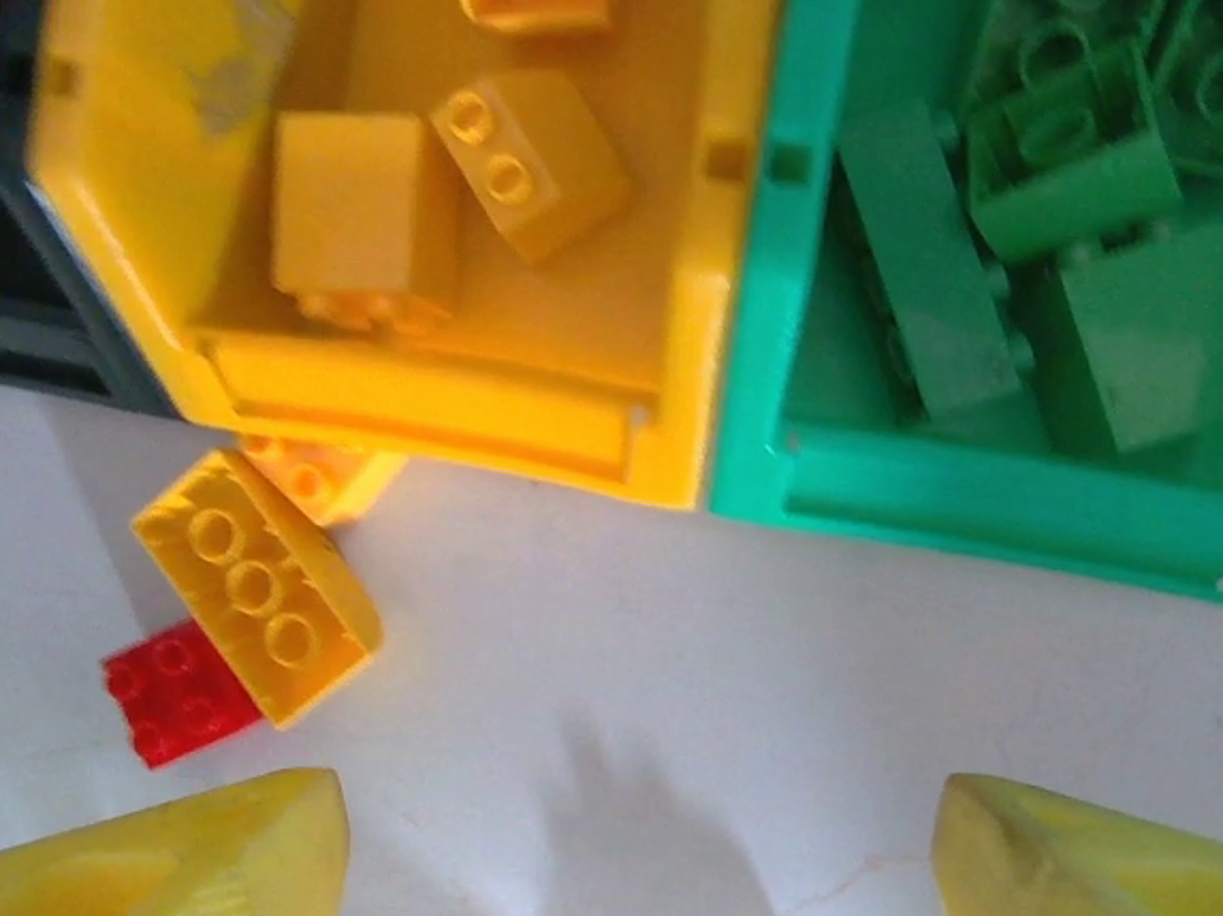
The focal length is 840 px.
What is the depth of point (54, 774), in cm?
23.7
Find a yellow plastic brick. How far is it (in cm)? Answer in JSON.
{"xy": [263, 581], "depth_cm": 20.6}
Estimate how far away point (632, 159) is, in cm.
20.4
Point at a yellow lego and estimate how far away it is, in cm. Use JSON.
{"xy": [534, 154], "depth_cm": 17.7}
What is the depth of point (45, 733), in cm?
23.7
